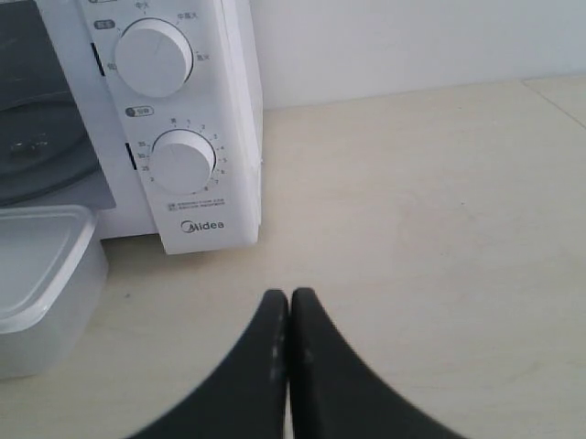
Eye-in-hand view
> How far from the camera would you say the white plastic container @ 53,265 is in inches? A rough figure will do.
About 13 inches.
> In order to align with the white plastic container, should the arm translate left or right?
For the white plastic container, it's left.
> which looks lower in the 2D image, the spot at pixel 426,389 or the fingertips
In the 2D image, the spot at pixel 426,389 appears lower than the fingertips.
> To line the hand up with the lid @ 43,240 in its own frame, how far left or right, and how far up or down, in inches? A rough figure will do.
The alignment correction needed for the lid @ 43,240 in the gripper's own frame is 8 inches left and 3 inches down.
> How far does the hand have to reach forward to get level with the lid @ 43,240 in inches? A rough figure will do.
About 9 inches along the axis.
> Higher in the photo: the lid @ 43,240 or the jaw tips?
In the photo, the lid @ 43,240 appears higher than the jaw tips.
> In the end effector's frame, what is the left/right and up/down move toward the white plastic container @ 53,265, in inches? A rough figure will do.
The gripper should go 7 inches left and 4 inches down.
